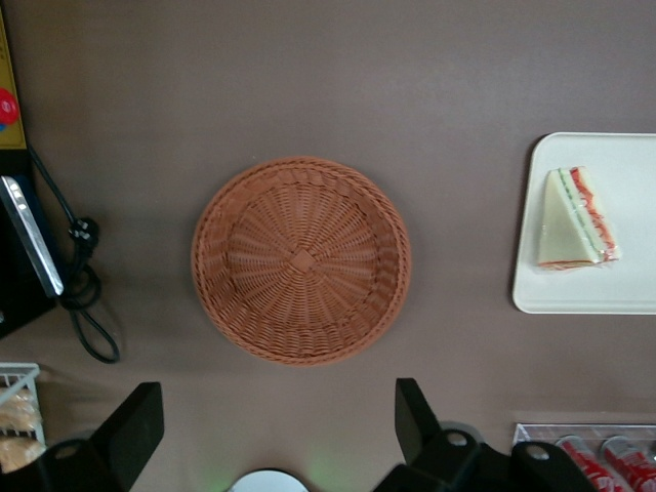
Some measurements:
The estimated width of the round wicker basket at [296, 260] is two hundred ninety-three millimetres.
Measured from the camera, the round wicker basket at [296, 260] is five hundred eighty-three millimetres away.
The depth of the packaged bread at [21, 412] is six hundred fifteen millimetres.
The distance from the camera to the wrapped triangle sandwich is five hundred fifty millimetres.
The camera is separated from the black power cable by five hundred eighty-nine millimetres.
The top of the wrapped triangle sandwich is fifty-four millimetres above the tabletop.
